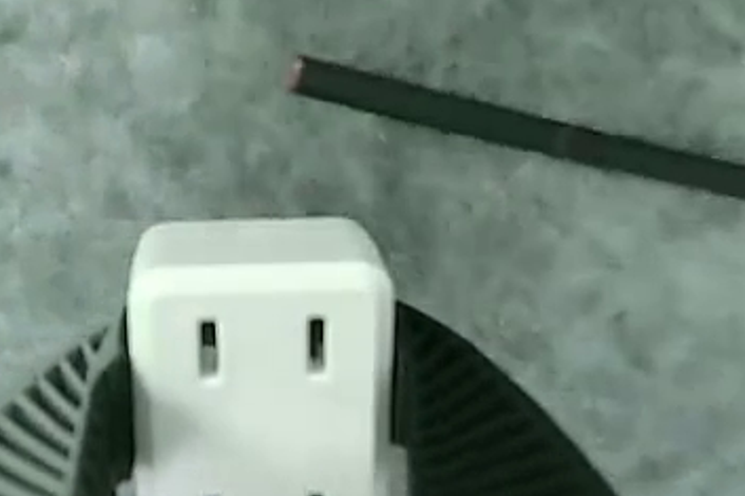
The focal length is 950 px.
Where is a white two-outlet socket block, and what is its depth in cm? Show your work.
Location: (260, 321)
Endpoints: (138, 440), (387, 440)
Size in the image = 387 - 138 = 249 px
Real size ≈ 3.0 cm
Distance = focal length × real size / size in the image = 950 × 3.0 / 249 = 11.4 cm
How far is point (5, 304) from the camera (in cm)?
15.6
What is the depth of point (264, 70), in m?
0.14
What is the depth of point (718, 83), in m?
0.14
